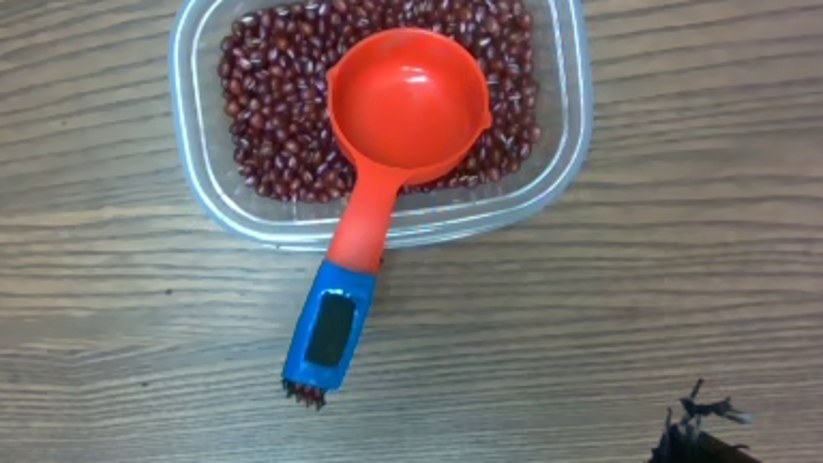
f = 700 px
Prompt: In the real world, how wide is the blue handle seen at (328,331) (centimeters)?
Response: ~2 centimeters

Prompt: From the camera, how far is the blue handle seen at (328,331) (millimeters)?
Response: ~256 millimeters

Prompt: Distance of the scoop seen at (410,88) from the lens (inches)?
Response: ~11 inches

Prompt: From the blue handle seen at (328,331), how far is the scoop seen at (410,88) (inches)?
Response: ~4 inches

